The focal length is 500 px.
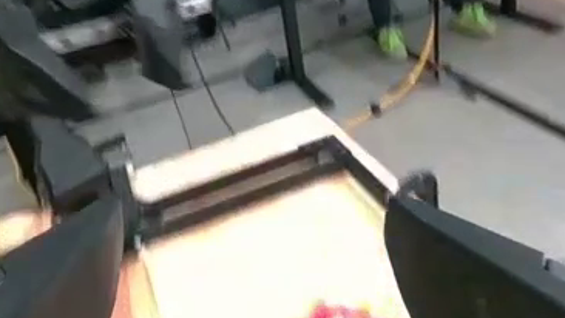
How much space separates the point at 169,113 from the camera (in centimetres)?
276.0

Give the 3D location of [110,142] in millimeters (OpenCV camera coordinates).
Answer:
(-901, -84, 2524)

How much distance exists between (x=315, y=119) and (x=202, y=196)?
0.24 meters

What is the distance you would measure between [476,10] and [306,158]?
2554mm

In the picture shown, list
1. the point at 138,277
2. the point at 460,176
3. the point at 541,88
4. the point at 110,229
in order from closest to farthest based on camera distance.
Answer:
the point at 110,229 → the point at 138,277 → the point at 460,176 → the point at 541,88

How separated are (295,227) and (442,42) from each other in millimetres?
2569

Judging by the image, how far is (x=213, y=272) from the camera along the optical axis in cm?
61.7

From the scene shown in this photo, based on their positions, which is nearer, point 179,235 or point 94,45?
point 94,45

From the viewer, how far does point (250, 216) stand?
691mm

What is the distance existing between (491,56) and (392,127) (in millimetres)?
802

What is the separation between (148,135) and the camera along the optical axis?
259.7 centimetres

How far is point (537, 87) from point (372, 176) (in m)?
2.05

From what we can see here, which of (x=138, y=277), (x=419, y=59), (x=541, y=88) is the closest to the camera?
(x=138, y=277)

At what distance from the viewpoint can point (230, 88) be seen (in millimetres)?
2895

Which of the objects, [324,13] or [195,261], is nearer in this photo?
[195,261]

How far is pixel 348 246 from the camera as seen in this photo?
0.62m

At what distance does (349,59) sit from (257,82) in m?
0.57

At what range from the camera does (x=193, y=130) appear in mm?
2555

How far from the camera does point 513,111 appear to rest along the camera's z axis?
2303 mm

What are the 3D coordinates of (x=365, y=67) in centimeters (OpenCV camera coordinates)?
(45.2, -51.8, 286.9)

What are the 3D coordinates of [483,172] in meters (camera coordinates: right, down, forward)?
(0.748, 0.045, 2.007)

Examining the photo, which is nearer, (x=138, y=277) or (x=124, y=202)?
(x=138, y=277)

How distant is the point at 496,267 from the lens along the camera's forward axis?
7.8cm
